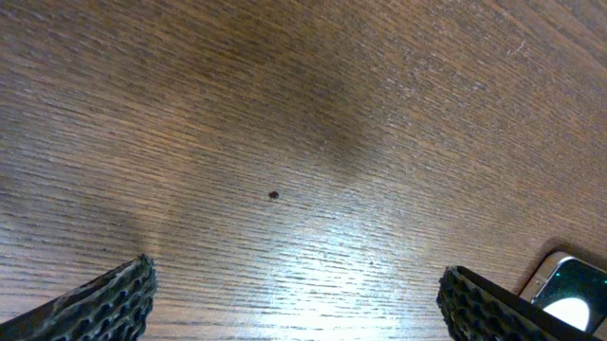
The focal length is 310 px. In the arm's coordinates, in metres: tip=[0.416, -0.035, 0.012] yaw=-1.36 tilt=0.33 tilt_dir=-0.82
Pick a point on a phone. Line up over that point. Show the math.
Phone: at (565, 288)
Where the gripper would land: (284, 243)
Offset right in the picture: about 0.157 m
Offset up in the picture: about -0.048 m
Picture right, in the arm's axes = (cos(yaw), sin(yaw)) = (cos(-1.36), sin(-1.36)) = (0.209, -0.978)
Picture up, in the arm's axes = (-sin(yaw), cos(yaw)) = (0.978, 0.209)
Move = offset right * picture right + offset up * picture up = 0.157 * (0.209, -0.978) + (-0.048) * (0.978, 0.209) = (-0.014, -0.164) m
Goal = tip + move = (0.416, -0.035) + (-0.014, -0.164) = (0.402, -0.199) m
Length of the move = sqrt((-0.014)^2 + (-0.164)^2) = 0.165 m
Lined up already (within 0.02 m)? 0.165 >= 0.02, so no
